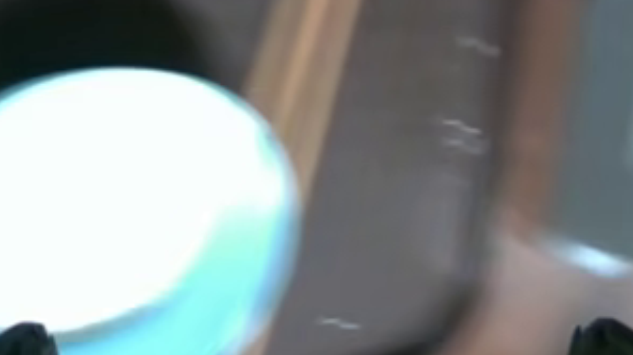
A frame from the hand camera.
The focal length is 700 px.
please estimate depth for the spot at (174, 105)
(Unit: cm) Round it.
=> 23 cm.
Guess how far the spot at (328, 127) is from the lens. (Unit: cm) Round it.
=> 31 cm.
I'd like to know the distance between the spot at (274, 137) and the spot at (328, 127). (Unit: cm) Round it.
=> 3 cm.
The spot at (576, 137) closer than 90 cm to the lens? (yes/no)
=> Yes.
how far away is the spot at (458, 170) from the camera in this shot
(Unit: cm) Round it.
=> 37 cm.
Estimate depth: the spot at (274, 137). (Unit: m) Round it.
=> 0.29 m.
